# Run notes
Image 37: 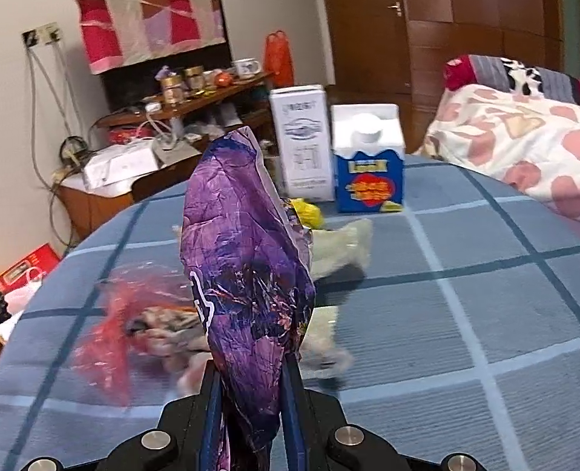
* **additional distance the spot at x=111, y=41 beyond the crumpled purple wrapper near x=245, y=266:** 113.2 cm.
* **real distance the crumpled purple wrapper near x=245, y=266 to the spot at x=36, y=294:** 33.5 cm.
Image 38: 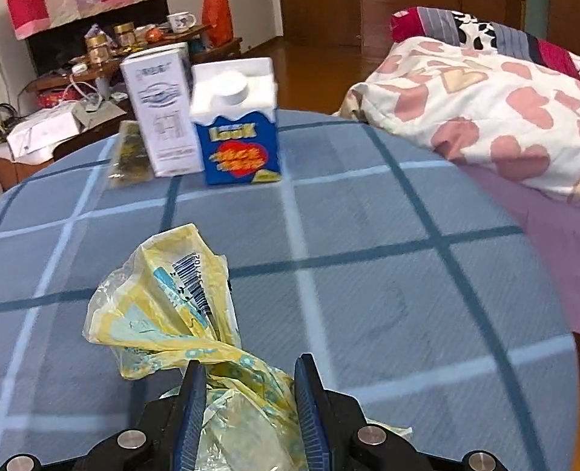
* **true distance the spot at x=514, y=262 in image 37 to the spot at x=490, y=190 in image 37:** 13.7 cm.
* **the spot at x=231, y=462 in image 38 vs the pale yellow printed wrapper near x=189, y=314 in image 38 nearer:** The spot at x=231, y=462 in image 38.
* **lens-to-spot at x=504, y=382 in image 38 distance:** 17.2 cm.
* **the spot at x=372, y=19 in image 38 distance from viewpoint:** 280.7 cm.
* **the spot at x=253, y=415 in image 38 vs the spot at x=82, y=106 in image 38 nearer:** The spot at x=253, y=415 in image 38.
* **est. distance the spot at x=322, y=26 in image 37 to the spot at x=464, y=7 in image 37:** 161.5 cm.
